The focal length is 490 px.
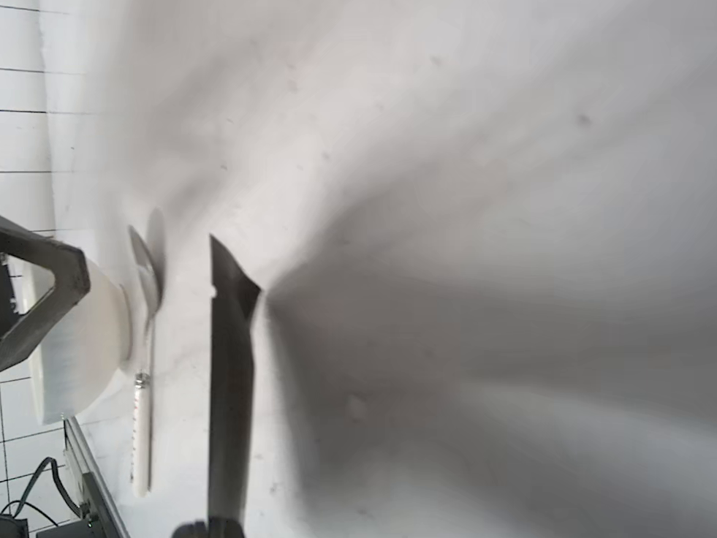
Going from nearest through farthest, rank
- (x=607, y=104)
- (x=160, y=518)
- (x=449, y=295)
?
1. (x=607, y=104)
2. (x=449, y=295)
3. (x=160, y=518)

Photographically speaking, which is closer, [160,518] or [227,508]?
[227,508]

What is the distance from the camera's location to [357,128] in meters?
0.121

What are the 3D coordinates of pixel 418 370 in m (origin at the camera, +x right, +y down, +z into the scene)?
(0.011, 0.021, 0.119)

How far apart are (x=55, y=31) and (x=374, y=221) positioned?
57.4 cm

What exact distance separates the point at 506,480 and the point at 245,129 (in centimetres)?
11.9

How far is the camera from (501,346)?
0.336 feet

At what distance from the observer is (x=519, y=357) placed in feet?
0.328

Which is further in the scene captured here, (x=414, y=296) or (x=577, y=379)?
(x=414, y=296)

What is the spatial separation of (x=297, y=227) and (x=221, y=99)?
6.3cm

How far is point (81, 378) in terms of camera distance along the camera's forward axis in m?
0.276

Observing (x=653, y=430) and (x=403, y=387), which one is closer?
(x=653, y=430)

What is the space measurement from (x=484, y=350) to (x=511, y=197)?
2.8 centimetres

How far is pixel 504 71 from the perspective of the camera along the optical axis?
9.4 centimetres

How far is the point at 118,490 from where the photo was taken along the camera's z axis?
1.264ft

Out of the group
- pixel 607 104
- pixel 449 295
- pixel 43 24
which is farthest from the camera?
pixel 43 24

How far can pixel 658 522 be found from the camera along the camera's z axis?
8.8 cm

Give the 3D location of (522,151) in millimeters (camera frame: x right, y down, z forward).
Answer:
(25, -18, 94)

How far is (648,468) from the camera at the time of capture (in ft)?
0.288

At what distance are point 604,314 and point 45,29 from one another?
0.727 m

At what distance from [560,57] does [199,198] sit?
0.149 m

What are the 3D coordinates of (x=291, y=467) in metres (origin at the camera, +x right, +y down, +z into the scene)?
(-0.023, 0.063, 0.167)

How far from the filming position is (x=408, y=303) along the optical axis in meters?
0.117
